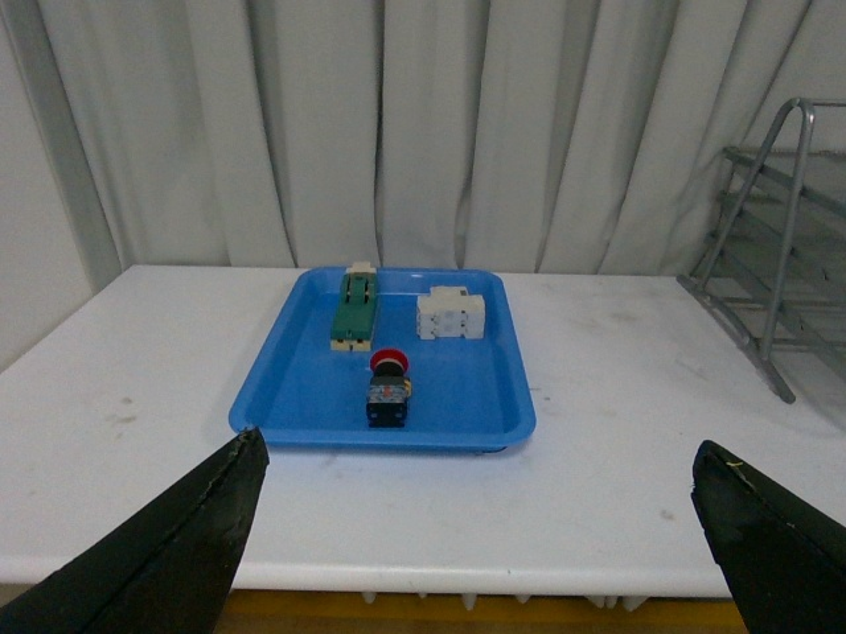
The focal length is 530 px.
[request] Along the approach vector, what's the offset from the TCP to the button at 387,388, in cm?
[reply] That'd be 30.7 cm.
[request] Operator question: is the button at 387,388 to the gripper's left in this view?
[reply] yep
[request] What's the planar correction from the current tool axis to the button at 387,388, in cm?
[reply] Move the gripper 4.0 cm to the left and 21.9 cm down.
